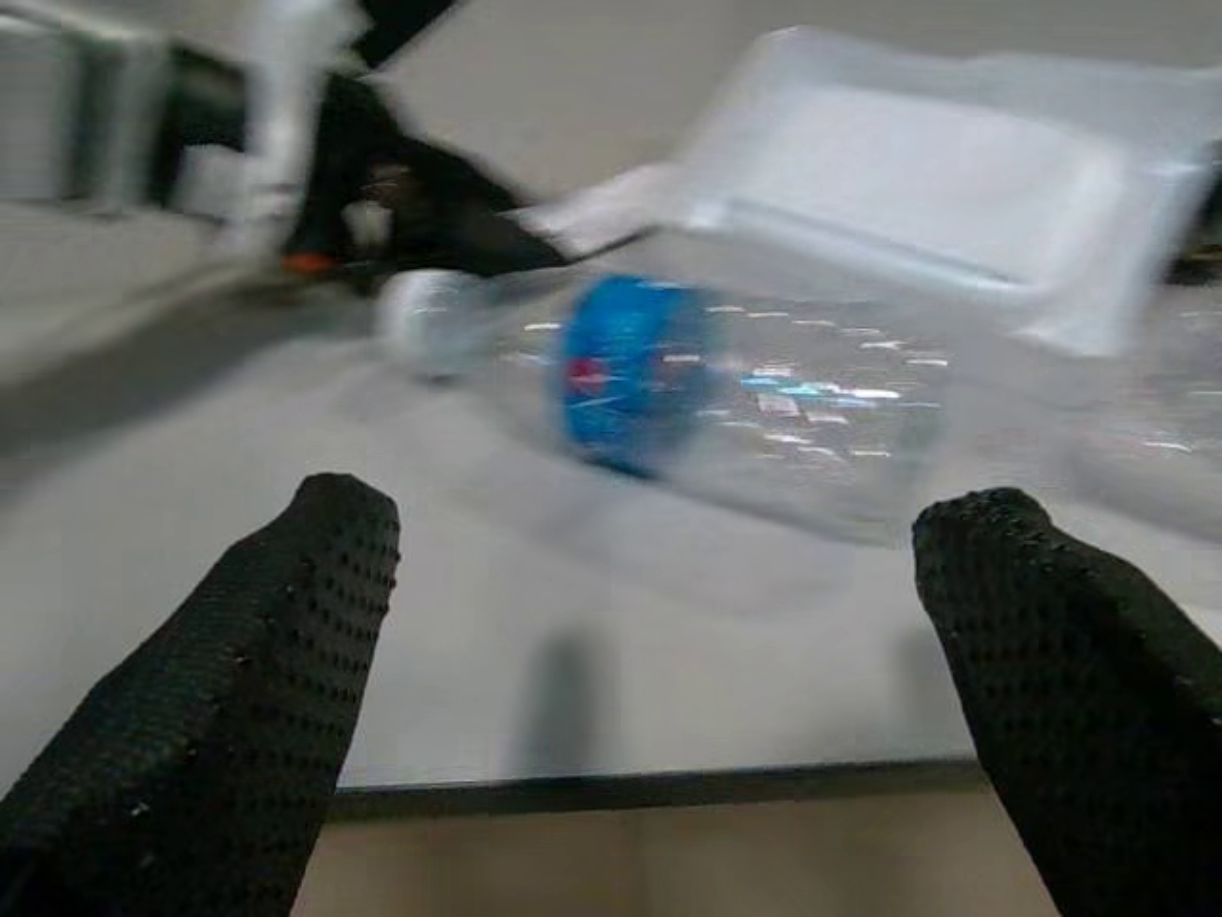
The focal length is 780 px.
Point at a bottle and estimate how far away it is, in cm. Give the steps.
Position in the image: (791, 411)
Edges: (631, 475), (684, 285)
Size in pixels = sqrt((684 - 631)^2 + (475 - 285)^2) = 197 px
Actual size ≈ 5.1 cm
Distance from the camera = focal length * actual size / size in pixels = 780 * 5.1 / 197 = 20.2 cm
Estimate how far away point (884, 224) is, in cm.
21.4
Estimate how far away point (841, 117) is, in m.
0.242
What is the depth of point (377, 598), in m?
0.090
